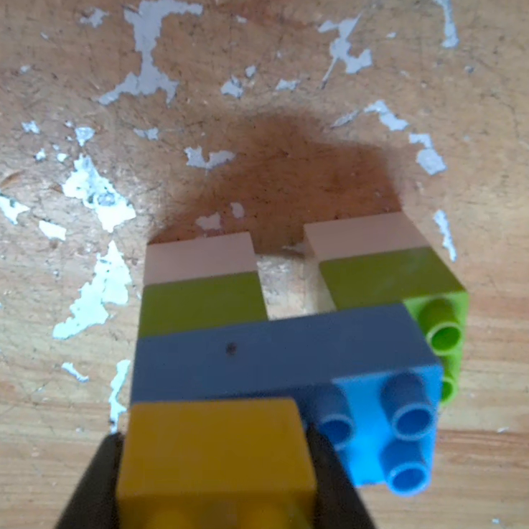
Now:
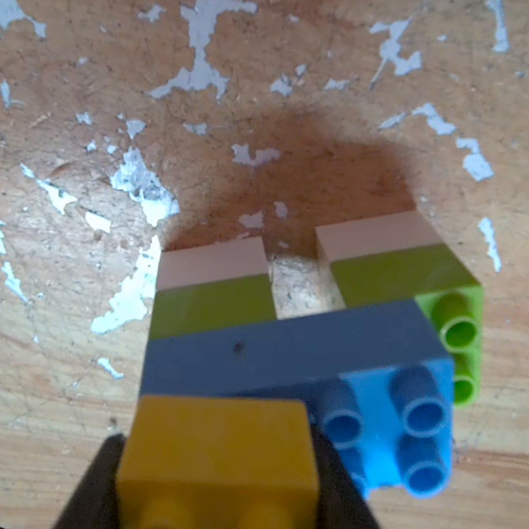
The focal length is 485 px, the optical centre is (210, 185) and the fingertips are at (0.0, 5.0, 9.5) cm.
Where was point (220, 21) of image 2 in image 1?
[166, 24]
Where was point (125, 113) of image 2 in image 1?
[73, 121]
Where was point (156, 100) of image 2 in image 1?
[105, 107]
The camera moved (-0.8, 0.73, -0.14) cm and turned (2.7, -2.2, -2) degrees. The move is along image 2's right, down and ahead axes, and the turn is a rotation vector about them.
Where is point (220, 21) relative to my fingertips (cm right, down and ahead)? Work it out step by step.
In image 1: (166, 24)
Lens distortion: small
Corrected for the turn = (166, 24) rotated by (-2.7, 2.2, 2) degrees = (190, 48)
Parallax in x = 190 - 220 = -30 px
Pixels from centre = 190 - 210 = -20 px
Depth = (focal length * move right - pixels from centre * move ahead) / parallax = (485 * (-0.8) - (-20) * (-0.14)) / (-30) = (-388 - 2.8) / (-30) = -390.8 / (-30) = 13.0 cm
Right of the camera ≈ 0.3 cm
Down from the camera ≈ -4.1 cm
Offset = (right, down, depth) - fingertips = (0.3, -4.1, 13.0) - (0.0, 5.0, 9.5) = (0.3, -9.1, 3.5) cm
Between the fingers? no
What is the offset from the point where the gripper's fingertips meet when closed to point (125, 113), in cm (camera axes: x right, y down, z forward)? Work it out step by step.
In image 1: (73, 121)
Lens distortion: small
Corrected for the turn = (73, 121) rotated by (-2.7, 2.2, 2) degrees = (95, 140)
Parallax in x = 95 - 125 = -30 px
Pixels from centre = 95 - 210 = -115 px
Depth = (focal length * move right - pixels from centre * move ahead) / parallax = (485 * (-0.8) - (-115) * (-0.14)) / (-30) = (-388 - 16.1) / (-30) = -404.1 / (-30) = 13.5 cm
Right of the camera = (x - centre x) * depth / focal length = (125 - 210) * 13.5 / 485 = -2.4 cm
Down from the camera = (y - centre y) * depth / focal length = (113 - 185) * 13.5 / 485 = -2.0 cm
Offset = (right, down, depth) - fingertips = (-2.4, -2.0, 13.5) - (0.0, 5.0, 9.5) = (-2.4, -7.0, 4.0) cm
Between the fingers? no
